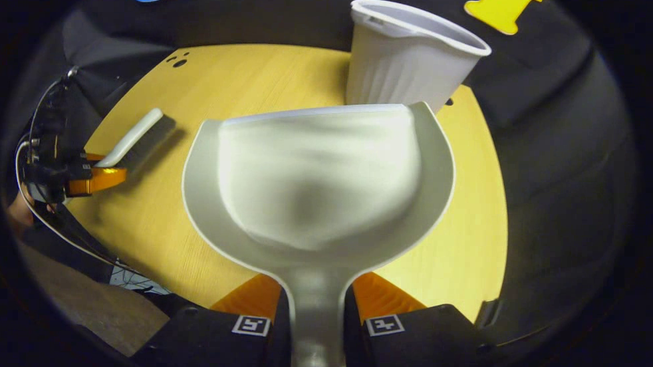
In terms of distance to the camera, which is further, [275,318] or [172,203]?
[172,203]

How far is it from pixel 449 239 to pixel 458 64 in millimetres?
306

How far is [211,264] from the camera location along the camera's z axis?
0.903 ft

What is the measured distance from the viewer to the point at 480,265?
284 mm

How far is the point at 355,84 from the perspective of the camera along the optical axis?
0.338 meters

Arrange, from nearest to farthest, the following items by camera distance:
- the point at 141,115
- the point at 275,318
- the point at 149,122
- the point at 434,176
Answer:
the point at 275,318, the point at 434,176, the point at 149,122, the point at 141,115

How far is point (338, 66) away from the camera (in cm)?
48.9

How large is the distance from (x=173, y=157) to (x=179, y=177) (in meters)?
0.058

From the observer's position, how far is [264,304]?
0.089 metres

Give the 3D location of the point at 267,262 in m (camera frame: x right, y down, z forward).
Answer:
(-0.039, 0.061, 0.130)

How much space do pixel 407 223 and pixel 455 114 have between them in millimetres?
440

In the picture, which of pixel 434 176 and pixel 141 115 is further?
pixel 141 115

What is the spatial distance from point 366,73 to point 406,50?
9.2 cm

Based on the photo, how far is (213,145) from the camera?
0.565 feet

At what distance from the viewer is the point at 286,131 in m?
0.181

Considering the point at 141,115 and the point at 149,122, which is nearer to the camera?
the point at 149,122

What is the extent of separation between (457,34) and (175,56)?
88.6 centimetres

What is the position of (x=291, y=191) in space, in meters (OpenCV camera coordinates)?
(-0.029, 0.008, 0.174)

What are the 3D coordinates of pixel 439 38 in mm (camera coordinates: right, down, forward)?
(134, -184, 163)

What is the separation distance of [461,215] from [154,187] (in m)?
0.577

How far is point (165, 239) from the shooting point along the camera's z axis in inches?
10.97

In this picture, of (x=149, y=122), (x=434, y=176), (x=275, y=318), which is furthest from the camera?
(x=149, y=122)

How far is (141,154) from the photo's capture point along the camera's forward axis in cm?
24.8
